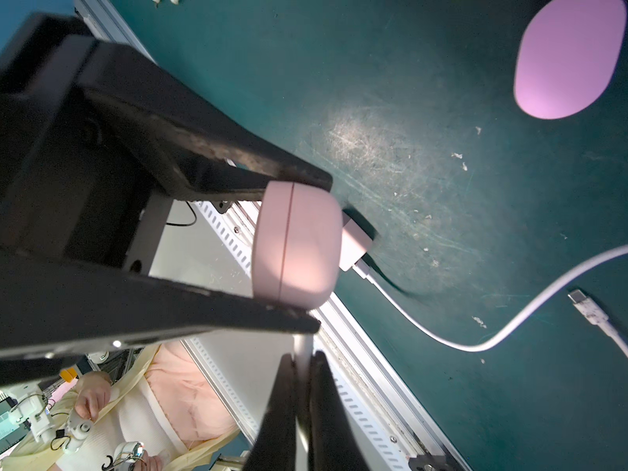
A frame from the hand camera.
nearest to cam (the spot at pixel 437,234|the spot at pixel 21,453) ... the spot at pixel 437,234
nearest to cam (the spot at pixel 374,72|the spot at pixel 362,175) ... the spot at pixel 374,72
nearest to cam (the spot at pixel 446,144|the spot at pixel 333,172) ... the spot at pixel 446,144
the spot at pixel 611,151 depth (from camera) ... 6.7 in
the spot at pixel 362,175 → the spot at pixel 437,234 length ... 3.3 in
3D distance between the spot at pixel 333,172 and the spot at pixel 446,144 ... 4.1 in
